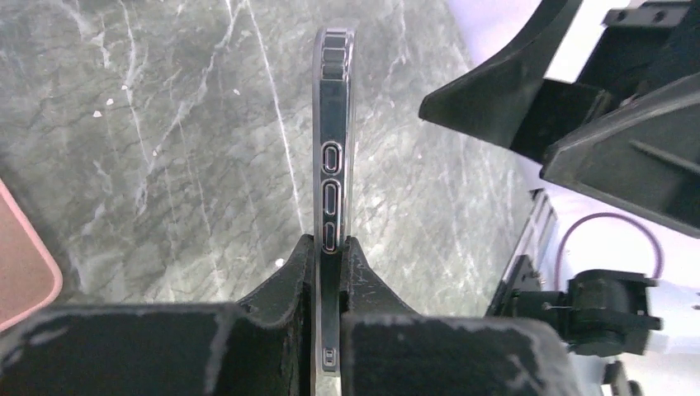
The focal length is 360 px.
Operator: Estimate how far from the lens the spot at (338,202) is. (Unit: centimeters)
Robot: 11.2
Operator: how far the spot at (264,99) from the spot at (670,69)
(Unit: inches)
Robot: 9.7
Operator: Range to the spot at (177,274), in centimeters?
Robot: 21.3
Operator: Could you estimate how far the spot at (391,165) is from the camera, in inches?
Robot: 14.7
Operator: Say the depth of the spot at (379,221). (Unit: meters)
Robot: 0.343
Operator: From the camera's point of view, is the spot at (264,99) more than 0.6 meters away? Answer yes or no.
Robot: no
